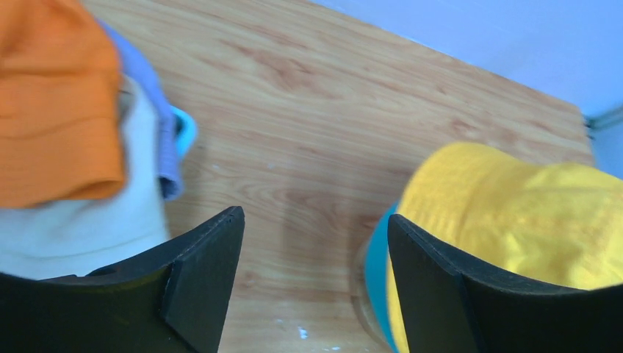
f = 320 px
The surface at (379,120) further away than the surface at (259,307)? Yep
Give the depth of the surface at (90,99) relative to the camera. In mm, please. 215 millimetres
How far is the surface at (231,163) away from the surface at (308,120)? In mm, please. 122 millimetres
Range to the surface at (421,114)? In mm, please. 513 millimetres
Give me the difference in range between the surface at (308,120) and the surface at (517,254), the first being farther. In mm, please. 238 millimetres
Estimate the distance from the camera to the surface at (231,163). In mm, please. 370 millimetres
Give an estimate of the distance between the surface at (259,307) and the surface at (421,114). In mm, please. 378 millimetres
